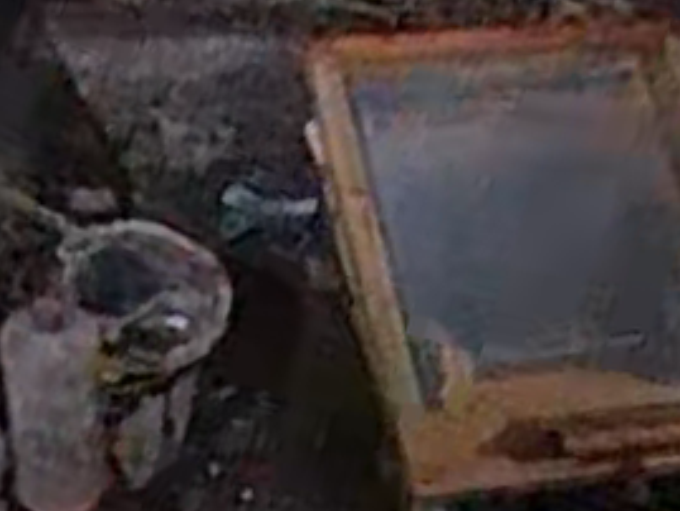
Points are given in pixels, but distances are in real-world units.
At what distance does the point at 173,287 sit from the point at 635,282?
527 mm

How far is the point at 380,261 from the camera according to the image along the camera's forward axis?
1.826m

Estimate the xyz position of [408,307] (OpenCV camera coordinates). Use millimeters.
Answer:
(75, 57, 1800)

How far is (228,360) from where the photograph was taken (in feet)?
5.779

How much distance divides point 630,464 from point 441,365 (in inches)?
8.95

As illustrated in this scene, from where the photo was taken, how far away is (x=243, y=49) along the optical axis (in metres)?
1.831

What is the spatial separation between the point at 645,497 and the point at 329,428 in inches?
12.92

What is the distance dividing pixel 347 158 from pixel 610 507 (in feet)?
1.625

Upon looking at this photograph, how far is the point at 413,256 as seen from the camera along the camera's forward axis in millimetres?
1815

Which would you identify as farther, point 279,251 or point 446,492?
point 279,251

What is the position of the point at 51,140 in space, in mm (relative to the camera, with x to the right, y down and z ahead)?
(-328, -131, 1878)

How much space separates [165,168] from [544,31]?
17.93 inches

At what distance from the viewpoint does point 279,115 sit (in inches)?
71.81

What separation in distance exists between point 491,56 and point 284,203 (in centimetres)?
28.7

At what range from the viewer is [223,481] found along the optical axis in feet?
5.331

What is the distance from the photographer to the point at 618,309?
1.770m

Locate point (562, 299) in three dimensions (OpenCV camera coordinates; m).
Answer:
(0.243, 0.048, 1.783)

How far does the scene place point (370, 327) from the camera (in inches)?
70.53

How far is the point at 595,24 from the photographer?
1.853 m
